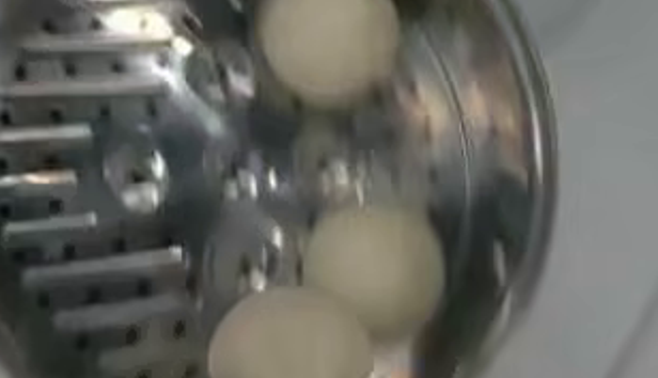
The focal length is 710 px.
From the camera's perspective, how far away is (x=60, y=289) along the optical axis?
33.8 centimetres

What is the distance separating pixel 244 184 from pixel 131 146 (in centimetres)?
6.3

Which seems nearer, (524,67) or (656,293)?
(524,67)

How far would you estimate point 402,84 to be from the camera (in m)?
0.40

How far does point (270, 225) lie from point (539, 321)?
0.32 metres

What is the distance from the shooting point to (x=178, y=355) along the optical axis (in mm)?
352

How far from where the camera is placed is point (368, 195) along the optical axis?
39.2 centimetres

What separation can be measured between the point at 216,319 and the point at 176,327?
2.1cm

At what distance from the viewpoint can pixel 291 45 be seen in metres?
0.37

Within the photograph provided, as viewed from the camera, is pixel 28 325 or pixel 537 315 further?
pixel 537 315

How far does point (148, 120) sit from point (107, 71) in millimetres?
32

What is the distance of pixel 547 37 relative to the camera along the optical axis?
0.64m

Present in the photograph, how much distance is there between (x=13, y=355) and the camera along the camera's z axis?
0.897 ft

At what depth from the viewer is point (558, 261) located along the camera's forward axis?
2.023ft

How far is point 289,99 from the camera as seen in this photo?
0.39 m

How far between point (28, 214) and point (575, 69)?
497 millimetres

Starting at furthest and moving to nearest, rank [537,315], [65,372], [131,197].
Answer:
[537,315]
[131,197]
[65,372]

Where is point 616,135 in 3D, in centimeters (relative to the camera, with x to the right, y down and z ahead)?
(25.3, -4.6, 65.9)

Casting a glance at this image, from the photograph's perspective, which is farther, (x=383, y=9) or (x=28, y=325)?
(x=383, y=9)

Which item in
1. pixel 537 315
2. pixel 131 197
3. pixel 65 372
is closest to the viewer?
pixel 65 372

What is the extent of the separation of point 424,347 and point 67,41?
0.24m

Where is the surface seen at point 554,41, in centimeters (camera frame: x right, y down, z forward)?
(19.4, -12.7, 64.8)

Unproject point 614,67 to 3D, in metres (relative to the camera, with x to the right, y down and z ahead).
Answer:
(0.254, -0.108, 0.670)
